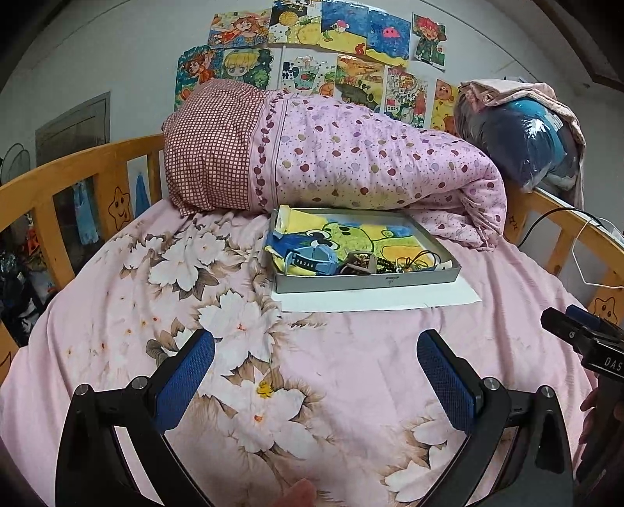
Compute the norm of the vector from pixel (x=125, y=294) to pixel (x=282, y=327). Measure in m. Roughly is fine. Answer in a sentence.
The actual distance between pixel (x=125, y=294) and pixel (x=282, y=327) is close to 0.24 m.

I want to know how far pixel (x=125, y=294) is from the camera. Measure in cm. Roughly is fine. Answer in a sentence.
In this image, the depth of pixel (x=125, y=294) is roughly 27 cm.

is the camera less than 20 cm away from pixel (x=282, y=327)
no

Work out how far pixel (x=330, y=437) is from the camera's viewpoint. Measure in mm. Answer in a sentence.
From the viewpoint of this photo, pixel (x=330, y=437) is 176 mm away.

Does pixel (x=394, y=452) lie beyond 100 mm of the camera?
yes

